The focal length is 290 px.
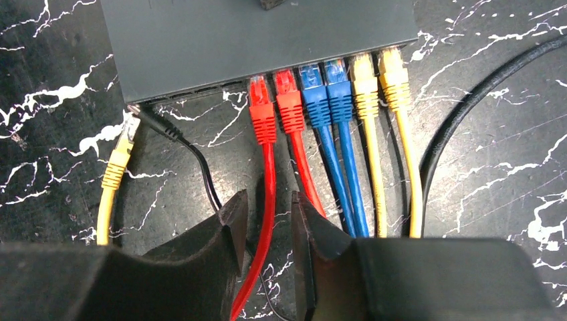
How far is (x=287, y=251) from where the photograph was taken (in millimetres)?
181

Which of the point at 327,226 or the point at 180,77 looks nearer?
the point at 327,226

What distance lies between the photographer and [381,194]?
175 mm

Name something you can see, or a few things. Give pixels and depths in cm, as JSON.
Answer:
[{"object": "black power lead", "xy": [177, 134], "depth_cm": 17.3}, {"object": "loose yellow plug", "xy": [120, 157], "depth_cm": 16.3}]

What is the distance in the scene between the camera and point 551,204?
181mm

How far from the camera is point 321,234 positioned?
0.285 feet

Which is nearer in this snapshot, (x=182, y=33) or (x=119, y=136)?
(x=182, y=33)

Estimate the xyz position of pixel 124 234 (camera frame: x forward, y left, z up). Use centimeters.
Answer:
(17.9, 9.9, -4.4)

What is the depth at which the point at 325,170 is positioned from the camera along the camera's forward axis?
17.8 cm

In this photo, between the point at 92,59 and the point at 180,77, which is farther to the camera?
the point at 92,59

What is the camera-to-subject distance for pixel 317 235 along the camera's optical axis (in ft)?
0.285

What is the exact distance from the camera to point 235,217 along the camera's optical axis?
0.383ft

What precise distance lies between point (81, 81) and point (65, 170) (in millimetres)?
55

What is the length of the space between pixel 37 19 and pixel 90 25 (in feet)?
0.104

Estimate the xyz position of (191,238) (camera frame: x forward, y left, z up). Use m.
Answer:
(0.085, 0.027, -0.022)

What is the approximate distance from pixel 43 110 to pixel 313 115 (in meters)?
0.164

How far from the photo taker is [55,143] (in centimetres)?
17.6

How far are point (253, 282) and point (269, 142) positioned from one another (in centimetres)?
8.3
